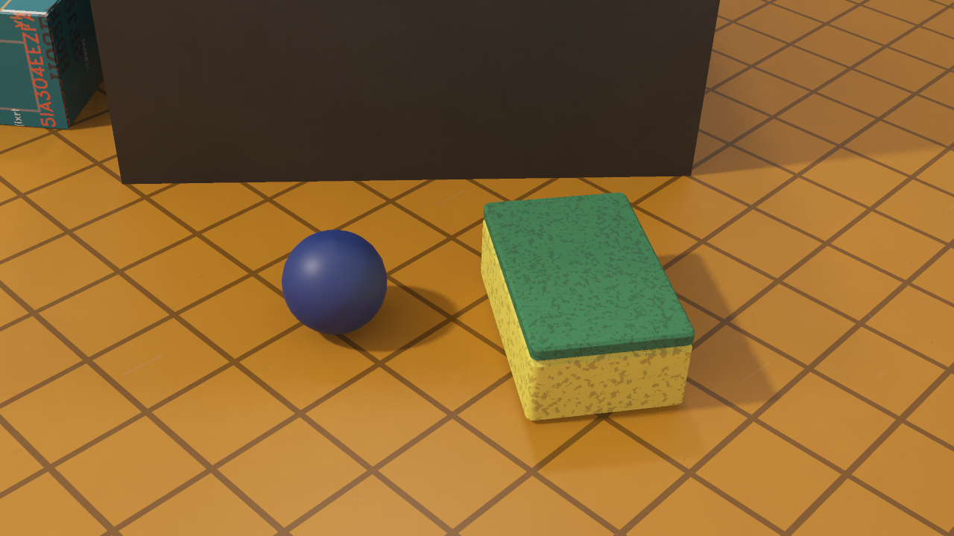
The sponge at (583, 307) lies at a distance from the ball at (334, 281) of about 9 centimetres.
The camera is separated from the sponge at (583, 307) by 43 centimetres.
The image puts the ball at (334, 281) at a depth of 44 centimetres.
